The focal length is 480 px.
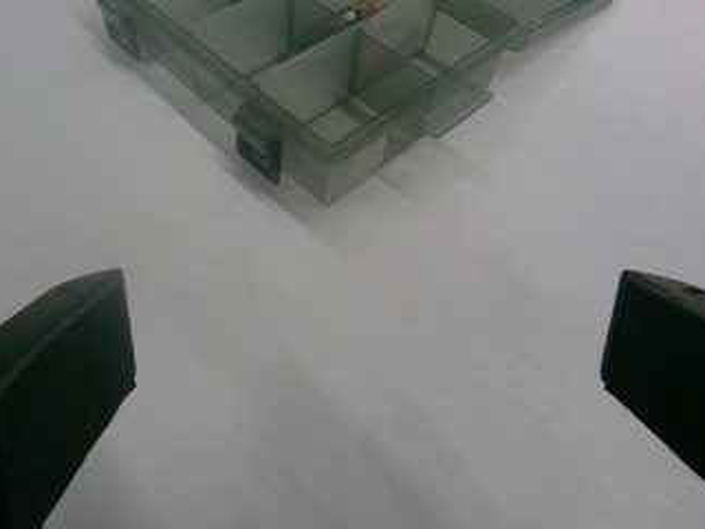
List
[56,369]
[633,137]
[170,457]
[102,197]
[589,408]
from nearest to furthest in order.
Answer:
[56,369] → [170,457] → [589,408] → [102,197] → [633,137]

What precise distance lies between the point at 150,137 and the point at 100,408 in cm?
19.1

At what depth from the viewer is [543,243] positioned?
0.733 feet

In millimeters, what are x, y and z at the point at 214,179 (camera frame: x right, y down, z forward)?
(-66, -40, 224)

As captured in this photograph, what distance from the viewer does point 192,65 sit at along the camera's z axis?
0.221 m

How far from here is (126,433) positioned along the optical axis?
0.535 ft

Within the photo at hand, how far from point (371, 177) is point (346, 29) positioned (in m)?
0.068

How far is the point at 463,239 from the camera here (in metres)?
0.220

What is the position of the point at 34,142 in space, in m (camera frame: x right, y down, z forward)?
(-0.157, -0.061, 0.225)

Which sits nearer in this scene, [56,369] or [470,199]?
[56,369]

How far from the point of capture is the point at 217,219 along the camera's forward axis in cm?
21.3

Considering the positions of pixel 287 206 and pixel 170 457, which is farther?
pixel 287 206

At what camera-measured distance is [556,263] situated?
0.717 feet

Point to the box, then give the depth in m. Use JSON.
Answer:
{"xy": [329, 67], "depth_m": 0.227}

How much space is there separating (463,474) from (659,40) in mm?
298

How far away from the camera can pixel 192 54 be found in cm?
21.5

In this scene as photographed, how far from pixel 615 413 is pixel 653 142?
156mm

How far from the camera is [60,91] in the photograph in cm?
24.4
